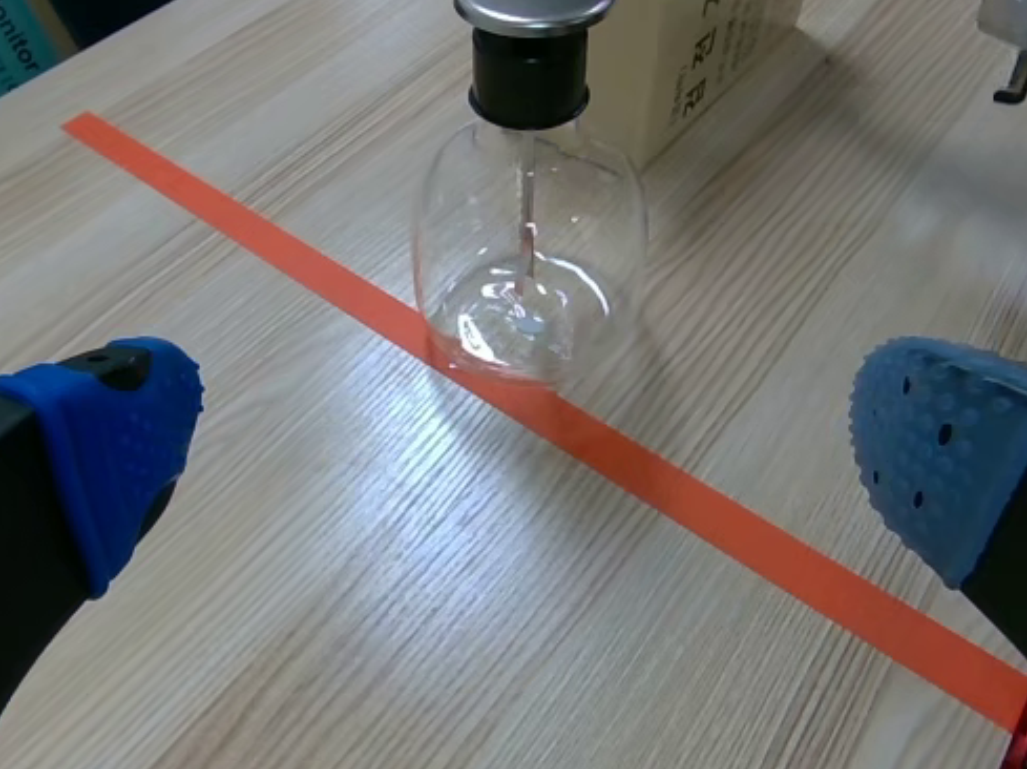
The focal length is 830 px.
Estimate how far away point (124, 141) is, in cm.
46.7
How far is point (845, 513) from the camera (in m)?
0.301
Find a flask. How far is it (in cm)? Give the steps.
Pixel: (532, 213)
Opposite edges: (440, 149), (639, 184)
Size in the image = sqrt((639 - 440)^2 + (184 - 149)^2) = 202 px
Actual size: about 7.6 cm
Distance from the camera = focal length * actual size / size in the image = 830 * 7.6 / 202 = 31.2 cm
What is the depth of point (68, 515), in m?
0.088
